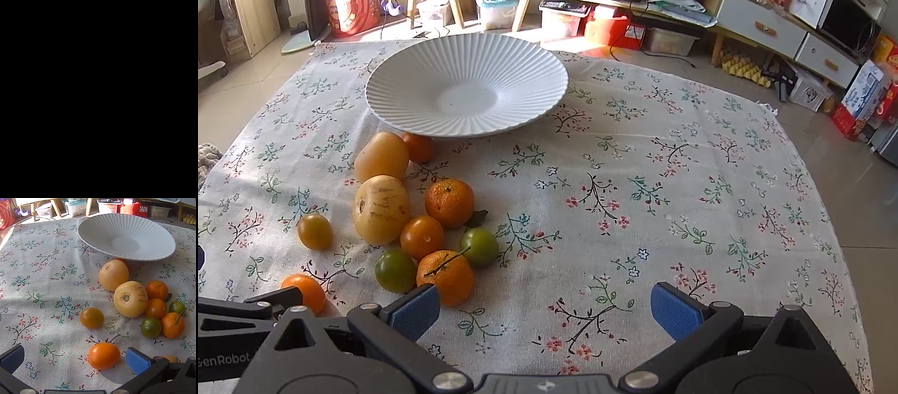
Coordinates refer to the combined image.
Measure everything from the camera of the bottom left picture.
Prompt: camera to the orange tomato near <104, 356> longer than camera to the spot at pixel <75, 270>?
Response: Nope.

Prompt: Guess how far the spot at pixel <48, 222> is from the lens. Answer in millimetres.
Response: Roughly 420 mm from the viewpoint.

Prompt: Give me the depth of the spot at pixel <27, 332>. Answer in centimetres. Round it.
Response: Somewhere near 20 cm.

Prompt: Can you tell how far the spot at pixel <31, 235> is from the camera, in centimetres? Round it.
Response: Its depth is about 37 cm.

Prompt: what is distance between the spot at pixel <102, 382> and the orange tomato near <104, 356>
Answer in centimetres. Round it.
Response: 3 cm

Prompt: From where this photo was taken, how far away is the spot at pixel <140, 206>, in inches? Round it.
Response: About 44 in.

